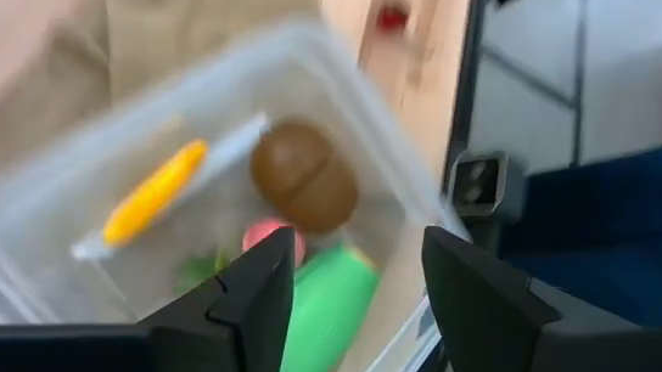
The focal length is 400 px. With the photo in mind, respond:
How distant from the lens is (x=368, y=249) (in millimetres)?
264

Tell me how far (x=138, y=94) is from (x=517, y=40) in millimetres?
2050

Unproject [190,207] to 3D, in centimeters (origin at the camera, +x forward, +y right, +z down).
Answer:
(21.2, -7.6, 1.1)

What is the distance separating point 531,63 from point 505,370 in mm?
2161

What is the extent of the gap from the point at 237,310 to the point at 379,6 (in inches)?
11.55

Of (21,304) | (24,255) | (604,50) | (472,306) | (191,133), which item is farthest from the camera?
(604,50)

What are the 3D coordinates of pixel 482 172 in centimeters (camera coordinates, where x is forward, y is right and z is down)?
(27.9, 10.7, -1.0)

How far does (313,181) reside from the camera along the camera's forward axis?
20.2cm

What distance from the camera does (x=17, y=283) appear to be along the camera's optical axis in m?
0.127

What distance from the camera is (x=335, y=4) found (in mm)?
283

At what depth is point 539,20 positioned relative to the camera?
6.530 feet

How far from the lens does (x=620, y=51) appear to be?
2.353 meters

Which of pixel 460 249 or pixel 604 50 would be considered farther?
pixel 604 50

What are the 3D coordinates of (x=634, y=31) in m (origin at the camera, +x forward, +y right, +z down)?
(2.477, 1.938, -0.992)

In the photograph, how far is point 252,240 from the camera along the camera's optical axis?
8.50 inches

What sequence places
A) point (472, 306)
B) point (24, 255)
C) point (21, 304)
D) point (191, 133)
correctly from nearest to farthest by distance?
point (472, 306), point (21, 304), point (24, 255), point (191, 133)

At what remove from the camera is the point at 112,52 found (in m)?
0.209

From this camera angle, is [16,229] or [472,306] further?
[16,229]

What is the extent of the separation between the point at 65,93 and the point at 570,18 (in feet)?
8.441

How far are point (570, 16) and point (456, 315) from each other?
102.65 inches

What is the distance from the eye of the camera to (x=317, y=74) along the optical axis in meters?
0.201

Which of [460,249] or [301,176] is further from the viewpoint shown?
[301,176]
